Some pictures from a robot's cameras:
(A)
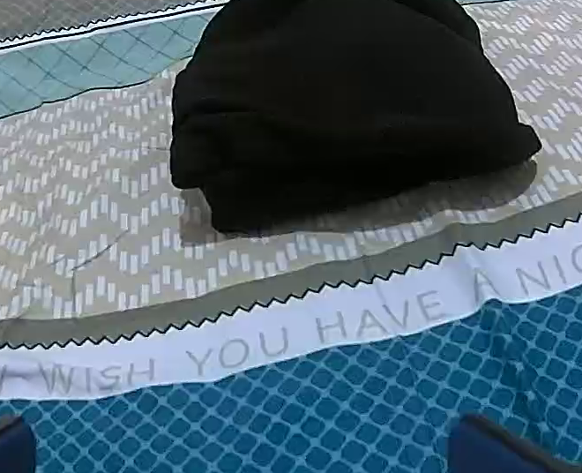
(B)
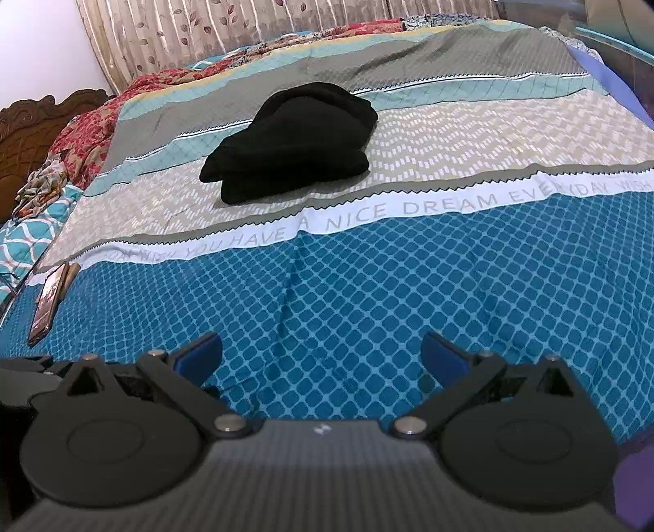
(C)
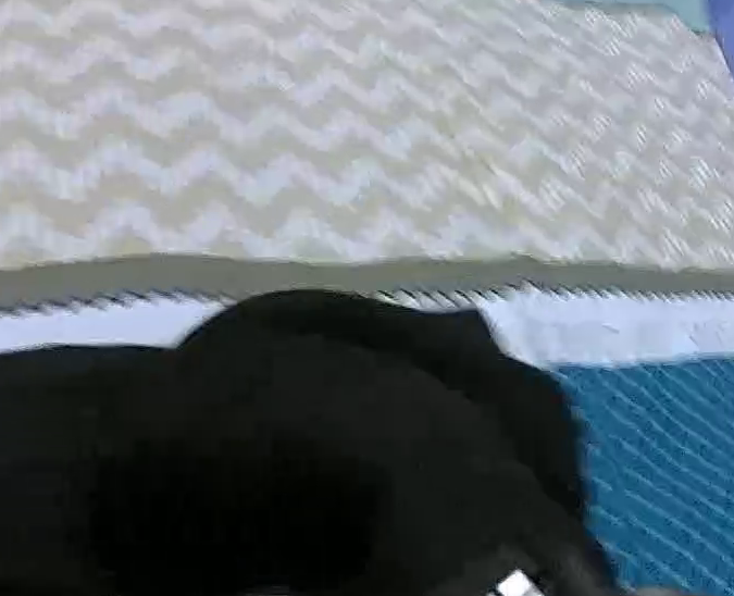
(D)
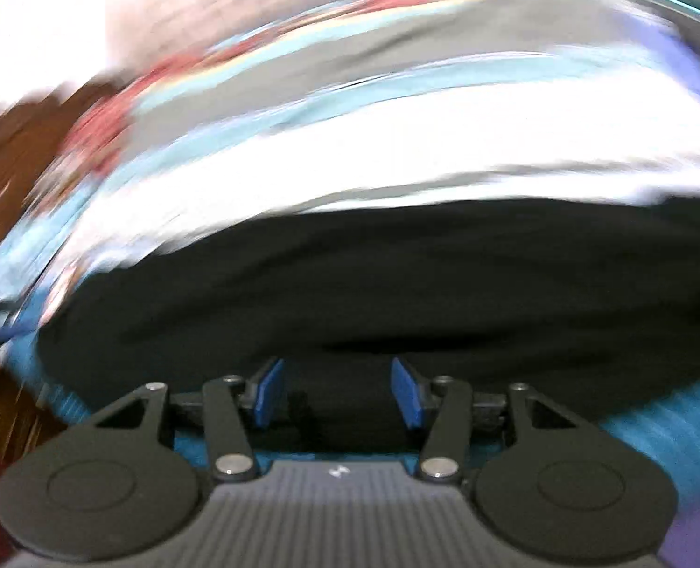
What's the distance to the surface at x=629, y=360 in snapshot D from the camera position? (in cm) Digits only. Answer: 12.0
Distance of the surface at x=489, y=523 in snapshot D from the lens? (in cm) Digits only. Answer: 4.1
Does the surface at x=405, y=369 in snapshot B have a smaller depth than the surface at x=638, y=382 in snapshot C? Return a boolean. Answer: true
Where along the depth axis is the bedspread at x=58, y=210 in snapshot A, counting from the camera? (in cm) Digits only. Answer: 40.7
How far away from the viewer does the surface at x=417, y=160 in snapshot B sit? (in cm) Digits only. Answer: 31.5
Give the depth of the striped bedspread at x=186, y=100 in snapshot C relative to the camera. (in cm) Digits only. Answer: 33.0
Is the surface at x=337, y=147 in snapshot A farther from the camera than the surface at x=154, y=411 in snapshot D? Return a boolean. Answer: true
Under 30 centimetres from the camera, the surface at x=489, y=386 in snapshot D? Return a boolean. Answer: true
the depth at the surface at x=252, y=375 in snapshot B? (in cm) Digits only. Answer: 18.7
